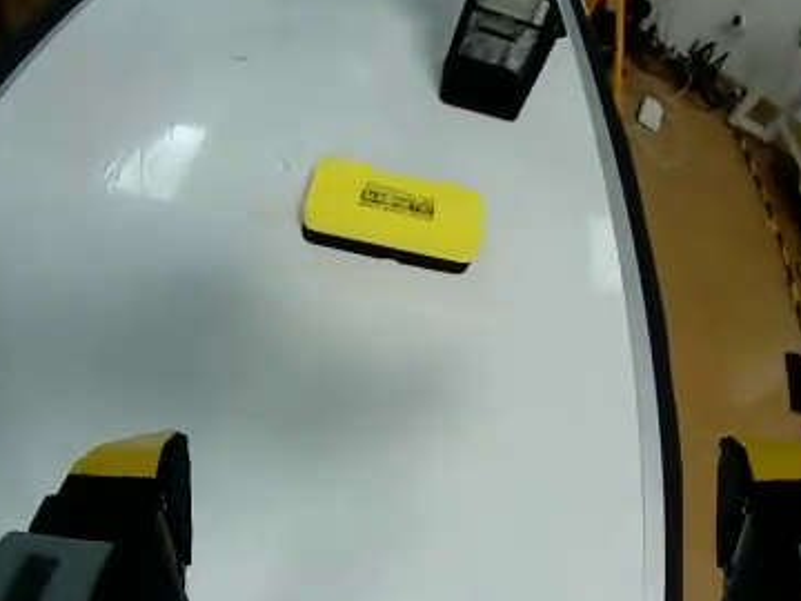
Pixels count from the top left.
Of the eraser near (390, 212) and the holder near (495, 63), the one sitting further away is the holder.
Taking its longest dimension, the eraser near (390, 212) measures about 4.4 inches.
